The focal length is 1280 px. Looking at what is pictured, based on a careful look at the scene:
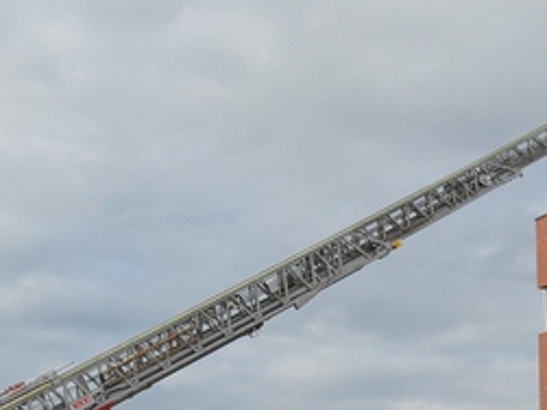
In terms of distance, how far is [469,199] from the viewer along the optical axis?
23.4m

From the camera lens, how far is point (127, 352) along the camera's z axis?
20.2 m

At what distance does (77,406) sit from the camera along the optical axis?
1967 centimetres

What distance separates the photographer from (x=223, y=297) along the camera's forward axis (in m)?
20.8

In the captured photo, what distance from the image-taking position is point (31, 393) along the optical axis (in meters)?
19.2

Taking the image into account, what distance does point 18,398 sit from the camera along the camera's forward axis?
62.4 ft
